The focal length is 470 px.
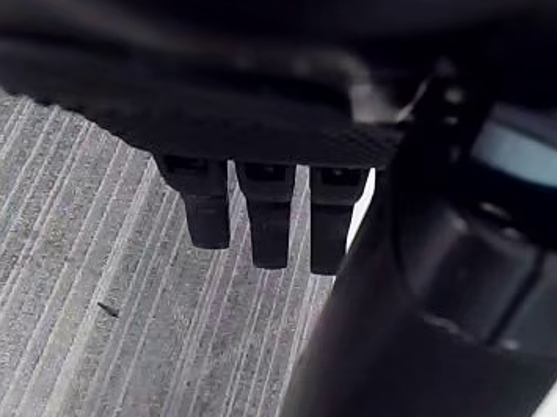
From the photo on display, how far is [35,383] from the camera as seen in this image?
559 mm

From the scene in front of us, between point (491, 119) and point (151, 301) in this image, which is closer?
point (491, 119)

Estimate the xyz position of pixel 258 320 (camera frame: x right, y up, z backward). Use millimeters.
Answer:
(-30, -154, -647)

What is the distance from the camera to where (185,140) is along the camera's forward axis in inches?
3.14

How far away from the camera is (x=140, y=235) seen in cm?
66.0

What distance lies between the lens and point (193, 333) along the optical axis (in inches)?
24.42

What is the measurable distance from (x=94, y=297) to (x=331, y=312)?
60.6 cm

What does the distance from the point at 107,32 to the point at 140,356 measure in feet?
1.956

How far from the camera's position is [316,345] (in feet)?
0.215

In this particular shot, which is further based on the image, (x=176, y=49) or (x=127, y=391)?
(x=127, y=391)

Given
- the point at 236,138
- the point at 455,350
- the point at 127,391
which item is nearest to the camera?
the point at 455,350

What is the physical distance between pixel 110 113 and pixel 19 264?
0.614 metres

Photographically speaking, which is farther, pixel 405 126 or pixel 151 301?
pixel 151 301

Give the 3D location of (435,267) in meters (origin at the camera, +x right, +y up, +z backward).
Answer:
(0.017, -0.006, -0.050)

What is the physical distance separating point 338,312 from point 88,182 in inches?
26.12

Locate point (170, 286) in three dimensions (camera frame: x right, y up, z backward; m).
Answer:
(-0.141, -0.103, -0.640)

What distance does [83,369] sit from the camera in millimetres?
575

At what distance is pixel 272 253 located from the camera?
0.516 feet

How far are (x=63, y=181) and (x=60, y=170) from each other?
1.5cm

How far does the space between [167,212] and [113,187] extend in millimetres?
73

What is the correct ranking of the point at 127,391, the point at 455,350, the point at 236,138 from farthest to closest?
the point at 127,391
the point at 236,138
the point at 455,350

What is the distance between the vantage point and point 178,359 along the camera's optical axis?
602 mm

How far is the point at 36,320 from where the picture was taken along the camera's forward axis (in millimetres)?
588
